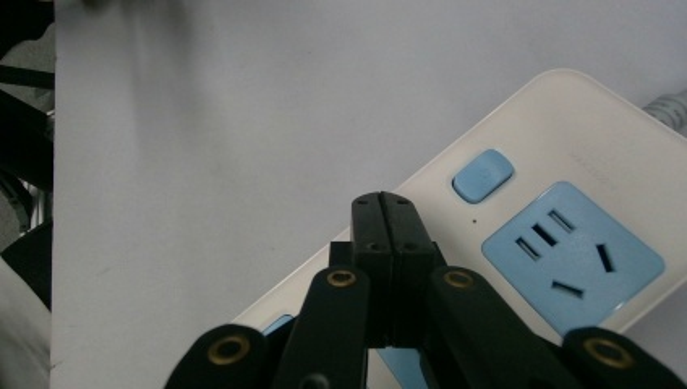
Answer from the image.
Input: please estimate depth for the socket at pixel (571, 258)
(Unit: centimetres)
Output: 9.8 cm
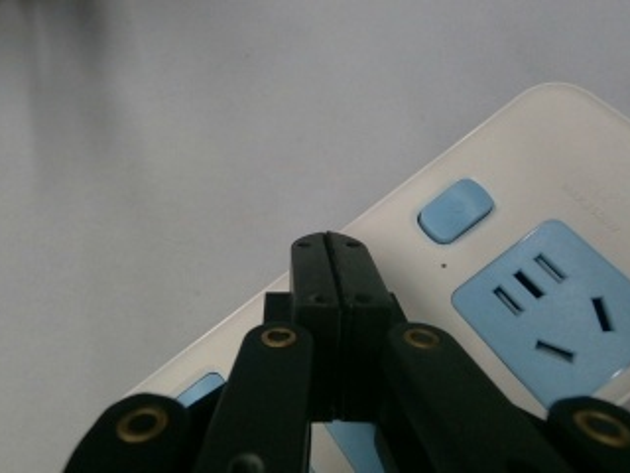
Input: please estimate depth for the strip at pixel (495, 296)
(Unit: centimetres)
Output: 10.6 cm
